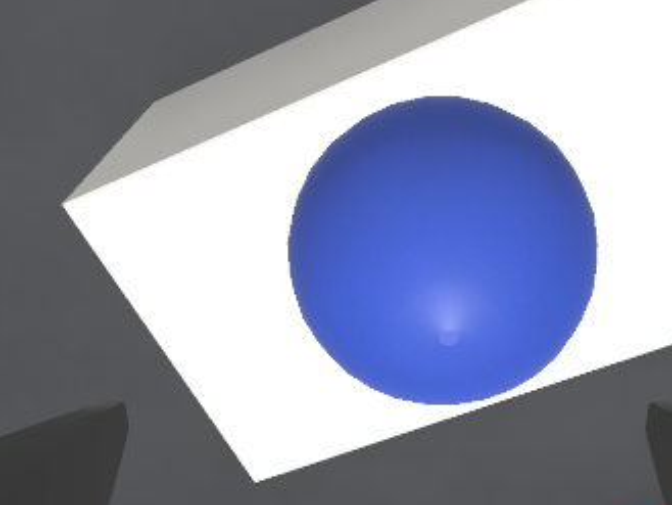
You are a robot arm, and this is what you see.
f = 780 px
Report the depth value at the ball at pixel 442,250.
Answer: 117 millimetres.
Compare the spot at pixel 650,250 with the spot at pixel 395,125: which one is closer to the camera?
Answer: The spot at pixel 395,125.
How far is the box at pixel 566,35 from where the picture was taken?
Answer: 153 millimetres.
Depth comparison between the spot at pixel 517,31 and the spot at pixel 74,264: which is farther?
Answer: The spot at pixel 74,264.
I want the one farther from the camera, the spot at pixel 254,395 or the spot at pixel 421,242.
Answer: The spot at pixel 254,395.
